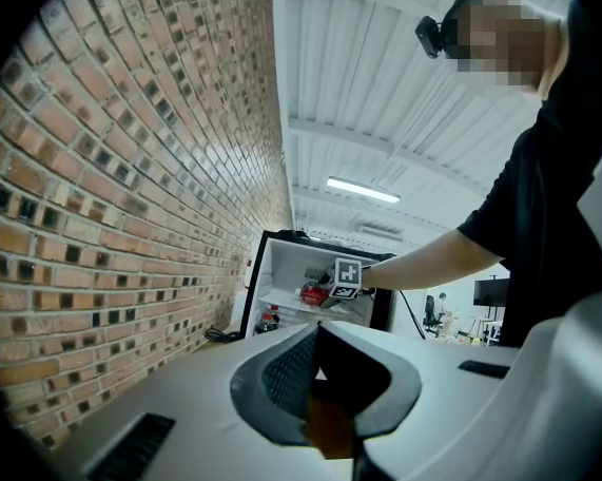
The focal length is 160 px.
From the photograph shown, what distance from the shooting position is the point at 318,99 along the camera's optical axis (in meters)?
1.46

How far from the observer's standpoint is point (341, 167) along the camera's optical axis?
100.67 inches

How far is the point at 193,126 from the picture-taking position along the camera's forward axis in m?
0.50

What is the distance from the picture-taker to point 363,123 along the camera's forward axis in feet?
5.31

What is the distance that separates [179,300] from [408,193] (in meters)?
3.57

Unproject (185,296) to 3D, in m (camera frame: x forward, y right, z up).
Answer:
(0.726, -0.618, -0.297)

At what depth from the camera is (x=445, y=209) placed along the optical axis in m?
2.63

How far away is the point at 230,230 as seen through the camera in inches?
43.55

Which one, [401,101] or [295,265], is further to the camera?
[401,101]

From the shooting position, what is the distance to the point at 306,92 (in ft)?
4.59

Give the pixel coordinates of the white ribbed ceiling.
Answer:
[376, 78]

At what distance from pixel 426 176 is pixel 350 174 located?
1.32 meters

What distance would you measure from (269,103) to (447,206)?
3.67 m

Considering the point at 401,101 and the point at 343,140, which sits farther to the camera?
the point at 343,140

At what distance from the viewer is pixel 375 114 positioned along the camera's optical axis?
1.43 meters

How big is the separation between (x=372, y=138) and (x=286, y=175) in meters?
1.35

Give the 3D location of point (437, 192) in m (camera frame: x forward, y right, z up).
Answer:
(2.277, 2.508, 0.899)

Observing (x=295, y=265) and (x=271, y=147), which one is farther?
(x=271, y=147)
